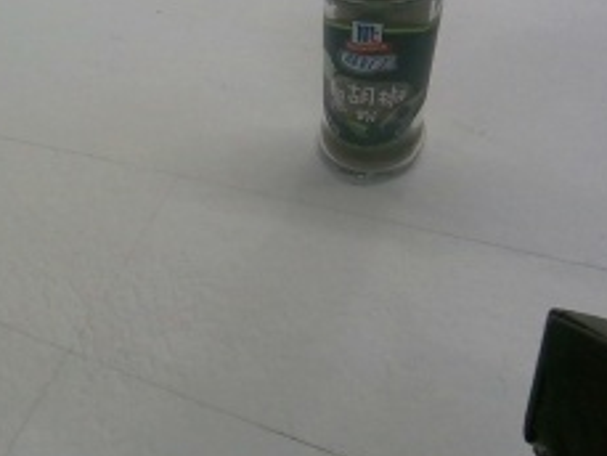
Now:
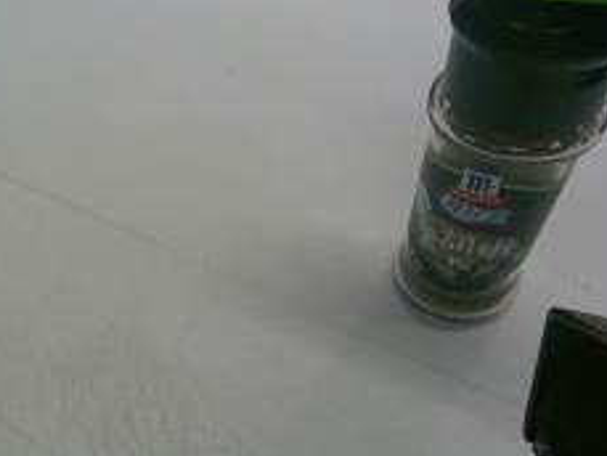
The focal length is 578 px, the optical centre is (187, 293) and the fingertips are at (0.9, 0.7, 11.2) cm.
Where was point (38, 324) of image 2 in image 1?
[14, 242]
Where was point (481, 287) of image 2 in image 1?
[390, 137]
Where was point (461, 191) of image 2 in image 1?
[353, 44]
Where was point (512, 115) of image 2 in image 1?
out of view
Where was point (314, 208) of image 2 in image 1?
[245, 109]
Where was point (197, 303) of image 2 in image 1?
[154, 201]
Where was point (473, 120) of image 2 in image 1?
out of view
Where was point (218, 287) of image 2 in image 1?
[171, 185]
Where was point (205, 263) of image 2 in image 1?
[157, 168]
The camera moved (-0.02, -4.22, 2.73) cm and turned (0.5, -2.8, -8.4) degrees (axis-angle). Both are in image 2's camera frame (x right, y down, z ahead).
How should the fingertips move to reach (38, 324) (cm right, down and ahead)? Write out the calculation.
In image 1: (14, 242)
Lens distortion: small
Corrected for the turn = (14, 242) rotated by (-0.5, 2.8, 8.4) degrees = (53, 225)
Shift in y = 225 - 324 = -99 px
Pixels from centre = 225 - 293 = -68 px
Depth = (focal length * move down - pixels from centre * move ahead) / shift = (578 * (-4.22) - (-68) * 2.73) / (-99) = (-2439.16 - (-185.64)) / (-99) = -2253.52 / (-99) = 22.8 cm
Right of the camera = (x - centre x) * depth / focal length = (38 - 187) * 22.8 / 578 = -5.9 cm
Down from the camera = (y - centre y) * depth / focal length = (324 - 293) * 22.8 / 578 = 1.2 cm
From the fingertips = (right, down, depth) - fingertips = (-5.9, 1.2, 22.8) - (0.9, 0.7, 11.2) = (-6.8, 0.5, 11.6) cm
Between the fingers? no
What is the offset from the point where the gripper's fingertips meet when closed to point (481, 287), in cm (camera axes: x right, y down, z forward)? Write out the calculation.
In image 1: (390, 137)
Lens distortion: small
Corrected for the turn = (390, 137) rotated by (-0.5, 2.8, 8.4) degrees = (443, 173)
Shift in y = 173 - 287 = -114 px
Pixels from centre = 173 - 293 = -120 px
Depth = (focal length * move down - pixels from centre * move ahead) / shift = (578 * (-4.22) - (-120) * 2.73) / (-114) = (-2439.16 - (-327.6)) / (-114) = -2111.56 / (-114) = 18.5 cm
Right of the camera = (x - centre x) * depth / focal length = (481 - 187) * 18.5 / 578 = 9.4 cm
Down from the camera = (y - centre y) * depth / focal length = (287 - 293) * 18.5 / 578 = -0.2 cm
From the fingertips = (right, down, depth) - fingertips = (9.4, -0.2, 18.5) - (0.9, 0.7, 11.2) = (8.5, -0.9, 7.3) cm
Between the fingers? no
